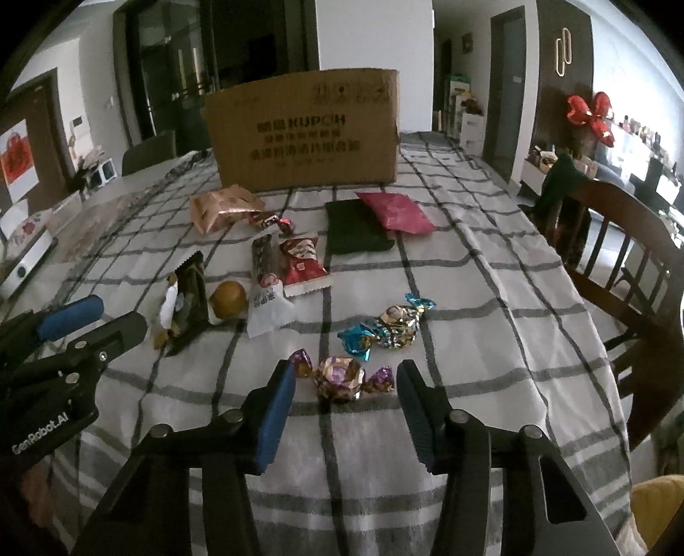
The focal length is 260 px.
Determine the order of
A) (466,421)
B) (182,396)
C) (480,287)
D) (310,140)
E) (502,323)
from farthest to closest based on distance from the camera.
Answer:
(310,140) > (480,287) > (502,323) > (182,396) > (466,421)

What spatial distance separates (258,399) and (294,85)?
0.29m

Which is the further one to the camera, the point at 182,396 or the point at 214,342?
the point at 214,342

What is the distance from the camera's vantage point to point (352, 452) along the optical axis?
0.350 feet

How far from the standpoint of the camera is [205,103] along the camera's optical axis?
0.714 ft

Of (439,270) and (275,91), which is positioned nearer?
(439,270)

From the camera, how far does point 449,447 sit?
0.205ft

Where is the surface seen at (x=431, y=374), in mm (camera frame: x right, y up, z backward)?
(46, -43, -133)

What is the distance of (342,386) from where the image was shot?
0.389 ft

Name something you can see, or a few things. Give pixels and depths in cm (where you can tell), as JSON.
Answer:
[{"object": "white appliance", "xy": [21, 265]}, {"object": "pink pouch", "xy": [395, 211], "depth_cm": 21.4}, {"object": "wooden chair", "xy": [624, 203]}, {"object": "round brown snack", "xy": [229, 298], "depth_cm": 16.6}, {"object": "blue-ended candy", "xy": [386, 327], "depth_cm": 14.3}]

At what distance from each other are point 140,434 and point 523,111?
291.7 cm

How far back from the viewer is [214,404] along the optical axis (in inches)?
4.85

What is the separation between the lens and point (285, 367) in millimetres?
105

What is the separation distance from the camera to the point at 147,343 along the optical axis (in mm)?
153

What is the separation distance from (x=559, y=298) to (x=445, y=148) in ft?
1.41

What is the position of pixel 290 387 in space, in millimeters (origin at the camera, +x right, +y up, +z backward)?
(-23, -39, -105)

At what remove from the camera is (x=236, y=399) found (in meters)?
0.12

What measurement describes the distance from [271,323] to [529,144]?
2.63 meters
